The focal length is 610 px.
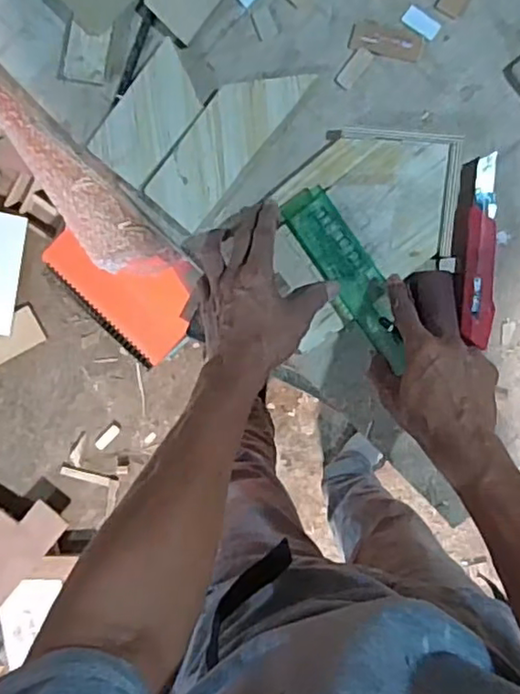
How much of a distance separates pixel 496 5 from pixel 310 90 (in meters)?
0.198

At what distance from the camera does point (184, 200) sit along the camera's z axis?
601 mm

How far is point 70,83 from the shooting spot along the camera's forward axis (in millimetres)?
626

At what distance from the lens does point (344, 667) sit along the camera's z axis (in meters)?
0.319

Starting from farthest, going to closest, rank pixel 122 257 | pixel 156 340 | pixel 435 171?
pixel 156 340 → pixel 122 257 → pixel 435 171

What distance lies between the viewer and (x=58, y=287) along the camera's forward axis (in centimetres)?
138.4

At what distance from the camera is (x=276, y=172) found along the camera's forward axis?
2.009 ft

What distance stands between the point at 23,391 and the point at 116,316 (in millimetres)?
313

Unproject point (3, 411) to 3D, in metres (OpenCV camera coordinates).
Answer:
(-0.593, 0.150, 1.449)

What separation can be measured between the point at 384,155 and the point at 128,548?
1.368 ft

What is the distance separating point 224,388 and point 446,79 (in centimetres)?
37.8

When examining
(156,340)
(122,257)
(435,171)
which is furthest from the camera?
(156,340)

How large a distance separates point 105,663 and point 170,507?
10.7 centimetres

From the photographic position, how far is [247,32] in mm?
601

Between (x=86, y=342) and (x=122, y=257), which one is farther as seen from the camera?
(x=86, y=342)

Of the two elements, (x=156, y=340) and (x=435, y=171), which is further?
(x=156, y=340)

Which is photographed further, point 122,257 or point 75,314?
point 75,314

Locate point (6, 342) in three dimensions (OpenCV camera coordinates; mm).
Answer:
(-575, -11, 1423)

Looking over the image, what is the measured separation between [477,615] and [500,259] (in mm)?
329

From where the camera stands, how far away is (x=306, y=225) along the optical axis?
0.578 m

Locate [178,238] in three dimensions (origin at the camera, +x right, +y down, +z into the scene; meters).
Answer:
(-0.082, -0.110, 0.620)

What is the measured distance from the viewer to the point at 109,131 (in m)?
0.611

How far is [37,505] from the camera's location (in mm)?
1408
